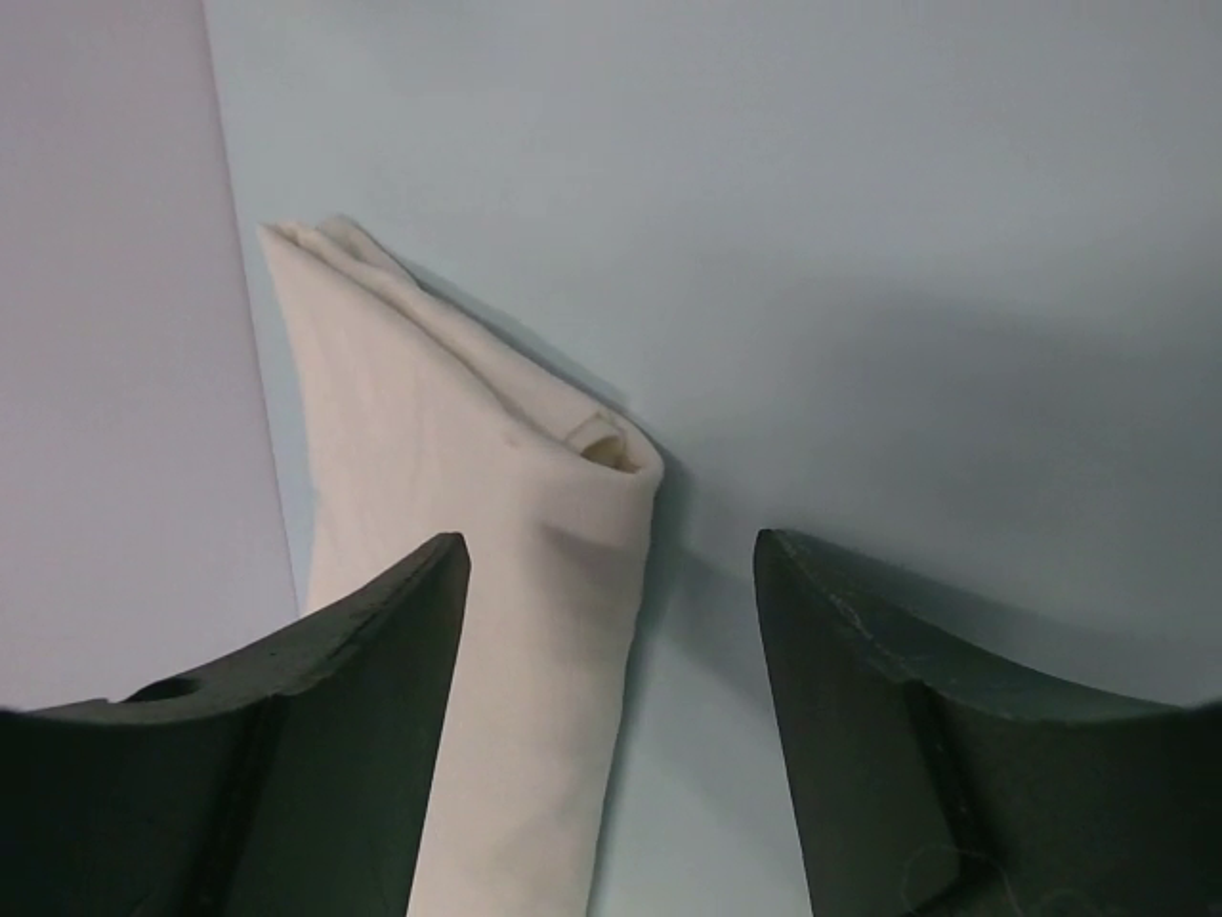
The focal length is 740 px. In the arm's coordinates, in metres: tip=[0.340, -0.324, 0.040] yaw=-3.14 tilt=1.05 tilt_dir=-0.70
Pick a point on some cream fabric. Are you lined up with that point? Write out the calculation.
Cream fabric: at (440, 430)
Going straight down, the gripper lands at: (710, 515)
Offset right in the picture ≈ -0.076 m
Offset up in the picture ≈ 0.009 m
Picture right, in the arm's axes = (cos(yaw), sin(yaw)) = (cos(-3.14), sin(-3.14)) = (-1.000, -0.002)
Picture up, in the arm's axes = (-sin(yaw), cos(yaw)) = (0.002, -1.000)
Move = offset right × picture right + offset up × picture up = -0.076 × (-1.000, -0.002) + 0.009 × (0.002, -1.000) = (0.076, -0.009) m
Goal = tip + move = (0.340, -0.324) + (0.076, -0.009) = (0.416, -0.333) m
Length of the move = √(0.076² + (-0.009)²) = 0.077 m
Lined up (within 0.02 m)? 0.077 ≥ 0.02, so no
